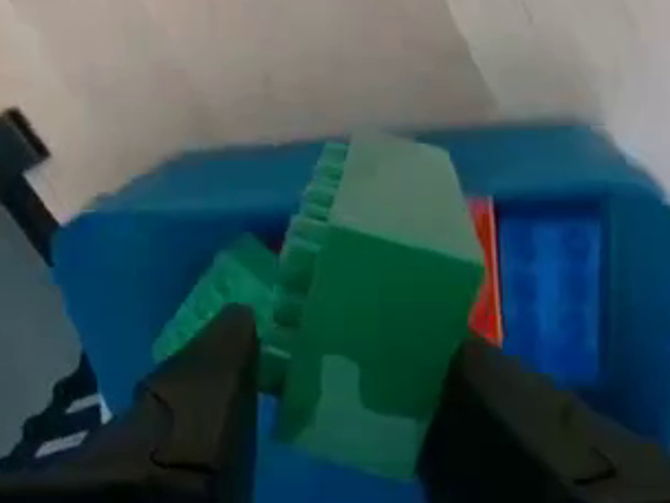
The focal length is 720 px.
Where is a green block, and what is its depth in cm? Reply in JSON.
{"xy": [384, 257], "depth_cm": 8.3}
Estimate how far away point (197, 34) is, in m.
0.252
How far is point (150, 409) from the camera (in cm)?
7.0
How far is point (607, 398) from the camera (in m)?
0.251
